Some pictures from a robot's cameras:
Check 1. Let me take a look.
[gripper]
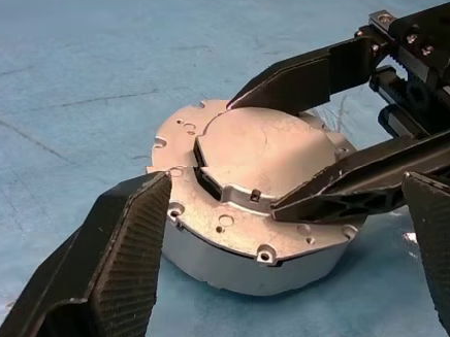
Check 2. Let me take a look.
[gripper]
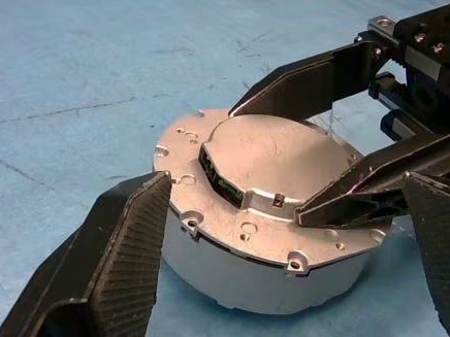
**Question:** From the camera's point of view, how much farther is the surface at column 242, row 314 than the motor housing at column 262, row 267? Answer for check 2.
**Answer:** About 1.0 in.

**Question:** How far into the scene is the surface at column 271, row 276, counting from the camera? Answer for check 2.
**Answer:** About 5.1 in.

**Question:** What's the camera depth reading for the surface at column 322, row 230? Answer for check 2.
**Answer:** About 5.3 in.

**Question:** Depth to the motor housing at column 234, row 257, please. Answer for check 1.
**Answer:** About 5.7 in.

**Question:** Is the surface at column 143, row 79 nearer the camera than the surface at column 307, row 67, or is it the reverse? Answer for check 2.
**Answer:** The surface at column 307, row 67.

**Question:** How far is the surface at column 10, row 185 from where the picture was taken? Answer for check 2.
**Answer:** About 6.9 in.

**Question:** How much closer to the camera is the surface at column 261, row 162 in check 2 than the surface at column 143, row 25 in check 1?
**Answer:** 6.9 in.

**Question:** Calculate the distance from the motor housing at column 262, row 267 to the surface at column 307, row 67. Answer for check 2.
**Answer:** About 3.5 in.

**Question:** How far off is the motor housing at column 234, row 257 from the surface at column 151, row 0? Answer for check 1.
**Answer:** About 11.5 in.

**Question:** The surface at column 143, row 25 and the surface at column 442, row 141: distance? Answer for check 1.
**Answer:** About 10.0 in.

